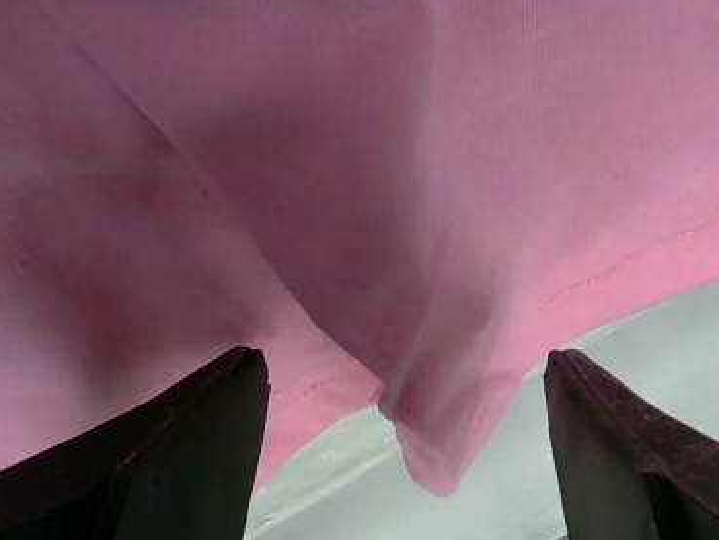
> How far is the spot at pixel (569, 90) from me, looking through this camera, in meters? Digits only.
0.123
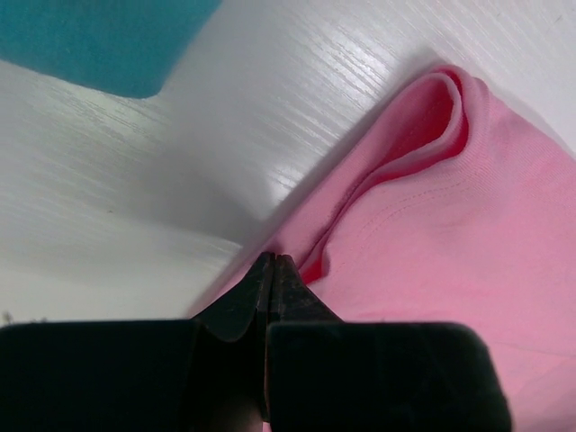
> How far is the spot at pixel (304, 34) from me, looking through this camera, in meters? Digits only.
0.108
